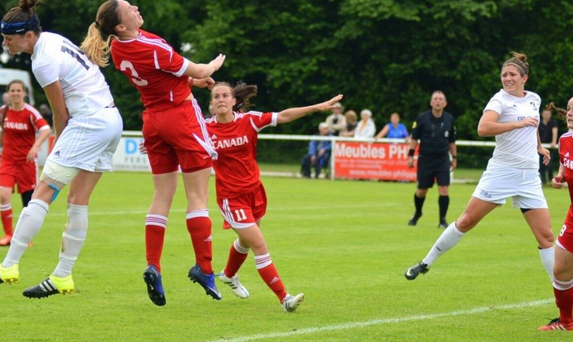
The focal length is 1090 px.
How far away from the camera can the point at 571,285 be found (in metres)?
8.29

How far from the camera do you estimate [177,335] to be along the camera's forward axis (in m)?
7.84

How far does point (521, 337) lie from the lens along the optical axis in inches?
315

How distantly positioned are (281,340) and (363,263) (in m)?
4.81

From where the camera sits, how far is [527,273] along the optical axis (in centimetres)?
1165

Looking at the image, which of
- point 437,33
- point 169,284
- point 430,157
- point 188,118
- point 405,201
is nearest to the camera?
point 188,118

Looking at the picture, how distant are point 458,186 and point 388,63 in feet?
44.5

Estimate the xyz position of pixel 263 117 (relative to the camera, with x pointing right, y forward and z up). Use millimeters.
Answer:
(-204, 9550, 472)

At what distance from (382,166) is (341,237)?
49.6ft

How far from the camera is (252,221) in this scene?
919 centimetres

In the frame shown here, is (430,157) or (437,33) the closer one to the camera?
(430,157)

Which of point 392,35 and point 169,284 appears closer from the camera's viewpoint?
point 169,284

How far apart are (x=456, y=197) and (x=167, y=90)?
17.4m

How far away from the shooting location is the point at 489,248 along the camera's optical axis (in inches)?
556

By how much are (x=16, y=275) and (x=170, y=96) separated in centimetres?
181

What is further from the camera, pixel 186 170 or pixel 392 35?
pixel 392 35

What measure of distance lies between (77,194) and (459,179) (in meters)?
24.2

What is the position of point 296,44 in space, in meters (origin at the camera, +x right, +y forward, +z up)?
(0.40, 43.98, 5.15)

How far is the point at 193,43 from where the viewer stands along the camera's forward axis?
4560 cm

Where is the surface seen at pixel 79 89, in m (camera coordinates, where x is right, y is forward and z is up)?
(-1.60, 8.38, 0.63)

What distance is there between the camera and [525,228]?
56.4 ft

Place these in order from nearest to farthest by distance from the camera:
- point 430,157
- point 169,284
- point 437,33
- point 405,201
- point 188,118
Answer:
1. point 188,118
2. point 169,284
3. point 430,157
4. point 405,201
5. point 437,33

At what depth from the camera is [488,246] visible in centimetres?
1430
